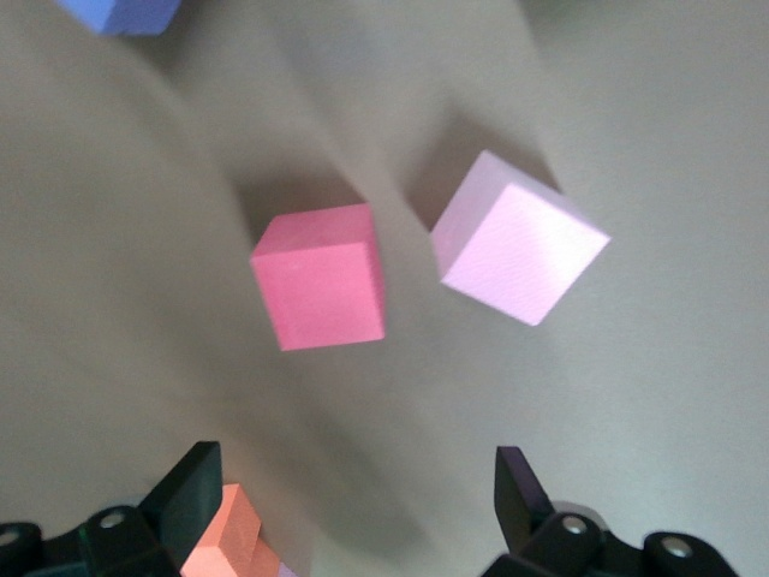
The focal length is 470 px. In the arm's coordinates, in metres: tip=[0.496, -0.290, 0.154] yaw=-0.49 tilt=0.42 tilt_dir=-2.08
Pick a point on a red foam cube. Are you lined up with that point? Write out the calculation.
Red foam cube: at (320, 278)
Spot straight below the gripper: (369, 315)
Offset right in the image ≈ -0.025 m
Offset up in the image ≈ 0.024 m
Image right, in the arm's axes = (cos(yaw), sin(yaw)) = (cos(-0.49), sin(-0.49)) = (0.882, -0.471)
Image up, in the arm's axes = (-sin(yaw), cos(yaw)) = (0.471, 0.882)
Move = offset right * image right + offset up * image up = -0.025 * (0.882, -0.471) + 0.024 * (0.471, 0.882) = (-0.011, 0.033) m
Target = tip + move = (0.496, -0.290) + (-0.011, 0.033) = (0.485, -0.257) m
Length of the move = sqrt((-0.011)^2 + 0.033^2) = 0.035 m
Lined up (within 0.02 m)? 0.035 >= 0.02, so no
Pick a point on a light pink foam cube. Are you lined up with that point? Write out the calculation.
Light pink foam cube: at (520, 238)
Spot straight below the gripper: (369, 315)
Offset right in the image ≈ 0.075 m
Offset up in the image ≈ 0.047 m
Image right, in the arm's axes = (cos(yaw), sin(yaw)) = (cos(-0.49), sin(-0.49)) = (0.882, -0.471)
Image up, in the arm's axes = (-sin(yaw), cos(yaw)) = (0.471, 0.882)
Move = offset right * image right + offset up * image up = 0.075 * (0.882, -0.471) + 0.047 * (0.471, 0.882) = (0.088, 0.006) m
Target = tip + move = (0.496, -0.290) + (0.088, 0.006) = (0.584, -0.284) m
Length of the move = sqrt(0.088^2 + 0.006^2) = 0.088 m
Lined up (within 0.02 m)? 0.088 >= 0.02, so no
